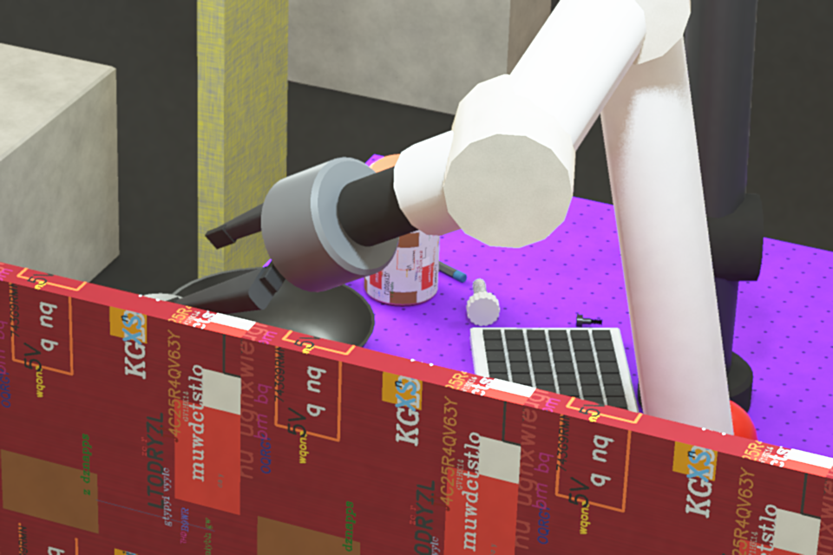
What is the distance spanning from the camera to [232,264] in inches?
159.08

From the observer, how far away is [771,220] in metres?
4.413

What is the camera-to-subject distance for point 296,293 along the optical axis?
8.361ft

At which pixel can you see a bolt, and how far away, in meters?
[482,305], 2.546 meters

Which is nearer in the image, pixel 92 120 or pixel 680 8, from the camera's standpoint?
pixel 680 8

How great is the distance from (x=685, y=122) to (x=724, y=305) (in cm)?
58.3

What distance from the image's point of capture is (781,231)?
4.384m

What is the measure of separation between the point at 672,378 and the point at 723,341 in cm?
51.8

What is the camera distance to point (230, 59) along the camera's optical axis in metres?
3.884

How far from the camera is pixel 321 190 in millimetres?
1782

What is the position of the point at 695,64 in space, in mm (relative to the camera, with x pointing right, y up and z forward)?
(222, 169, 2317)

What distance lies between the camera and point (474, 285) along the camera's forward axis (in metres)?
2.586

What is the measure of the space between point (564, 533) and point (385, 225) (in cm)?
22.4

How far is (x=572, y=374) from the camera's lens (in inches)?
96.64

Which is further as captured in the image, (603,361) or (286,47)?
(286,47)

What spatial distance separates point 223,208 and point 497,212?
2310 millimetres

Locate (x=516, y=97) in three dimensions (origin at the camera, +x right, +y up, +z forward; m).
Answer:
(0.059, 0.105, 1.702)

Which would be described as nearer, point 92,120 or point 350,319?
point 350,319
